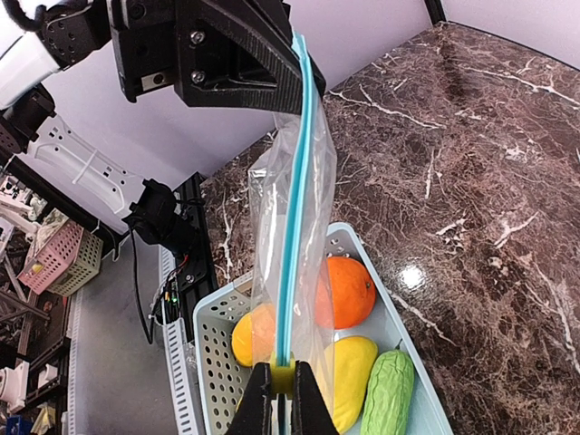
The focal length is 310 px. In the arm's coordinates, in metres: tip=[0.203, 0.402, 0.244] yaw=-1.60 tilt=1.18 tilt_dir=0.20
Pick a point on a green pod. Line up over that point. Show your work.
Green pod: pixel (390, 390)
Where the gripper would land: (282, 375)
Error right in the image: about -0.001 m
Error up in the image: about 0.010 m, ignoring height (the point only appears below the landing spot because of the viewpoint)
Image right, in the arm's axes = (cos(yaw), sin(yaw)) = (cos(-1.60), sin(-1.60)) = (-0.029, -1.000)
Image up, in the arm's axes = (-sin(yaw), cos(yaw)) = (1.000, -0.029)
Move = error right * image right + error up * image up = -0.001 * (-0.029, -1.000) + 0.010 * (1.000, -0.029) = (0.010, 0.001) m
Goal = tip + move = (0.203, 0.402) + (0.010, 0.001) = (0.213, 0.403) m
Length of the move = sqrt(0.010^2 + 0.001^2) = 0.010 m
Lined up before the move (within 0.02 m)? 0.010 < 0.02, so yes
